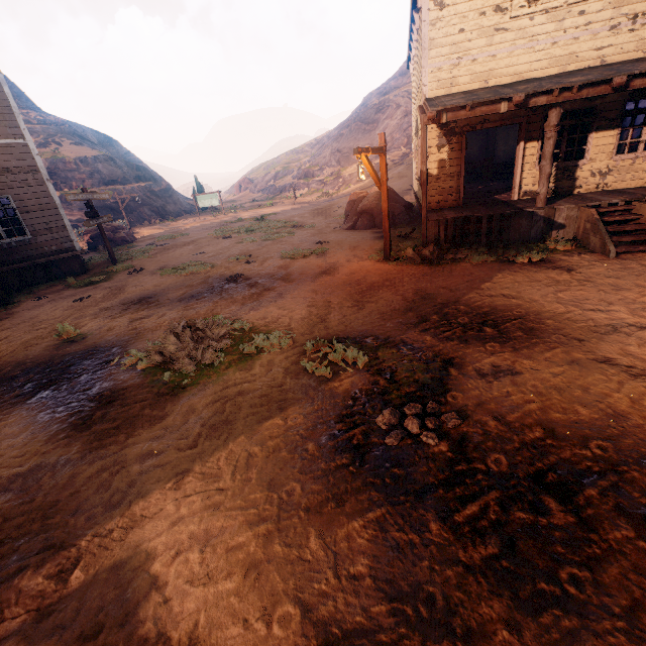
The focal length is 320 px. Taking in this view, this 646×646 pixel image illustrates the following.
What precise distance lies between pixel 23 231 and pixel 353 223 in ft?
43.3

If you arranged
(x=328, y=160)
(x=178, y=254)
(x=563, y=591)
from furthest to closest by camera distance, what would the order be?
(x=328, y=160)
(x=178, y=254)
(x=563, y=591)

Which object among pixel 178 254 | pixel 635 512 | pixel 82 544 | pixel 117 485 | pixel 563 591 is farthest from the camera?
pixel 178 254

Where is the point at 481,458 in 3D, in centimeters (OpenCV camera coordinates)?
(155, 132, 315)

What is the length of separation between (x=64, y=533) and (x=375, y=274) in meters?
7.69

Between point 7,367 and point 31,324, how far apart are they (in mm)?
2890

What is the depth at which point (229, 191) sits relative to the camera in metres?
68.1

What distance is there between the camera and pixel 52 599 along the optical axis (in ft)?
8.29

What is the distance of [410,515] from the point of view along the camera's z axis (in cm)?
274

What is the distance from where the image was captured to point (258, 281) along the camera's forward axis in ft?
31.9

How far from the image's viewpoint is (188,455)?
12.1ft

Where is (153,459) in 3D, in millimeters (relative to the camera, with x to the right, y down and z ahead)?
(-1920, 1553, 3668)

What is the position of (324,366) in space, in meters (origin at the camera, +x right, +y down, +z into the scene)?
(0.02, 0.66, 4.83)

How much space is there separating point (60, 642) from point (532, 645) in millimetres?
3129

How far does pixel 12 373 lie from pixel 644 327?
10.7 metres

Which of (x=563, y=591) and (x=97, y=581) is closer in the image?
(x=563, y=591)

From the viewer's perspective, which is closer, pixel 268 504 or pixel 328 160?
pixel 268 504

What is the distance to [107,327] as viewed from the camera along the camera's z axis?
301 inches

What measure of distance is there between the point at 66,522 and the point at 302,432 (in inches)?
94.9

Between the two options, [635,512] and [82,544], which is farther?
[82,544]

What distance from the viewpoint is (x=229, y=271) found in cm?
1127

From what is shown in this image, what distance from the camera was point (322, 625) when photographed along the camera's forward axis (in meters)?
2.16

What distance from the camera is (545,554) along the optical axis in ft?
7.72
